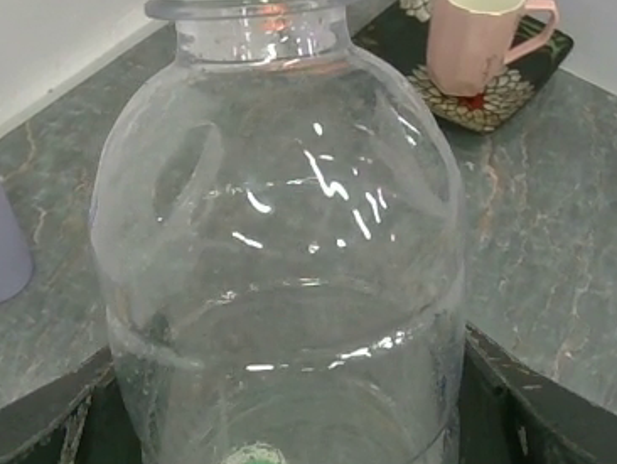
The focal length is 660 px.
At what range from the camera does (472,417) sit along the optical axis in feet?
0.387

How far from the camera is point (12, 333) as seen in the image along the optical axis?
0.538 meters

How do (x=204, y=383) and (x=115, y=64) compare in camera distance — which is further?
(x=115, y=64)

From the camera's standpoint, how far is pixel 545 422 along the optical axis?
3.41 inches

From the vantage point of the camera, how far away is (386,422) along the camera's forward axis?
3.66 inches

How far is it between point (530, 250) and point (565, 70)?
254 millimetres

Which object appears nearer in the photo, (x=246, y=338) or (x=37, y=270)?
(x=246, y=338)

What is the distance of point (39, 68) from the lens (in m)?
0.700

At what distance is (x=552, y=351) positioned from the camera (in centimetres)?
52.8

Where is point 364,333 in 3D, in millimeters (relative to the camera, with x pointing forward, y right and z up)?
(88, 8, -14)

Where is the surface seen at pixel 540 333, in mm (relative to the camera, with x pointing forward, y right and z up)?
(538, 190, -83)

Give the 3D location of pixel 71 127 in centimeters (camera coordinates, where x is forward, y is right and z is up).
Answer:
(67.0, -23.9, 10.5)

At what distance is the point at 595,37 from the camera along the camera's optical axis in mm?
727

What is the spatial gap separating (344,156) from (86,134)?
2.055 feet

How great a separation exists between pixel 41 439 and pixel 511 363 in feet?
0.249

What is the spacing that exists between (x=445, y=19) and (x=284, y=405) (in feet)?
1.896

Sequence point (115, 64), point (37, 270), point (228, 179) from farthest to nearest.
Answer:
1. point (115, 64)
2. point (37, 270)
3. point (228, 179)

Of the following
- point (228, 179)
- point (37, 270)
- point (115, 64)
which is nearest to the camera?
point (228, 179)

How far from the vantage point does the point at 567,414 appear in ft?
0.297

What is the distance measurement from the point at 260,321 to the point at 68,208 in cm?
56.8

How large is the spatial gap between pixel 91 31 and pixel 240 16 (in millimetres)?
711

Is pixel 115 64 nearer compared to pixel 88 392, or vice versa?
pixel 88 392

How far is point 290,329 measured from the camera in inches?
3.41
